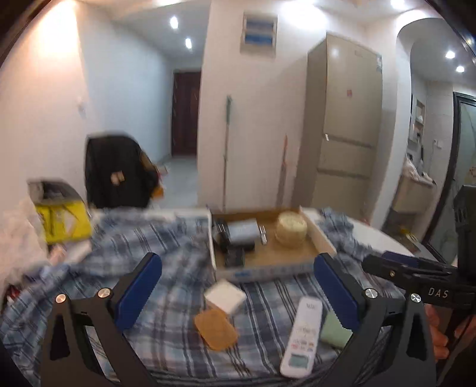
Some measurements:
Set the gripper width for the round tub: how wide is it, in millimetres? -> I'd say 75 millimeters.
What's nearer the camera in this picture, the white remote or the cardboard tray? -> The white remote, by the look of it.
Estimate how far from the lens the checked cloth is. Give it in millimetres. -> Roughly 359 millimeters from the viewpoint.
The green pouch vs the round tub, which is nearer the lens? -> The green pouch is in front.
